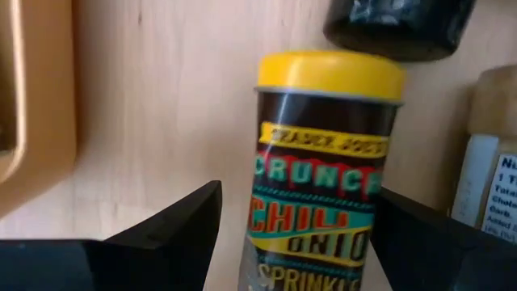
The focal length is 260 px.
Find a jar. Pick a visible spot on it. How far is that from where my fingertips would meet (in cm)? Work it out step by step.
Where the fingertips would meet: at (285, 194), depth ≈ 11.0 cm
Jar: at (299, 234), depth ≈ 7.7 cm
Ahead = object depth - fingertip depth = 7.7 - 11.0 = -3.3 cm
Right of the fingertips ≈ 0.1 cm
Down from the fingertips ≈ 0.6 cm
Total distance = √(ahead² + right² + down²) = √((-3.3)² + 0.1² + 0.6²) = 3.4 cm
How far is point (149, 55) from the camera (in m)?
0.119
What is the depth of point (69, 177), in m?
0.129
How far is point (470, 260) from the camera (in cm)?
5.5
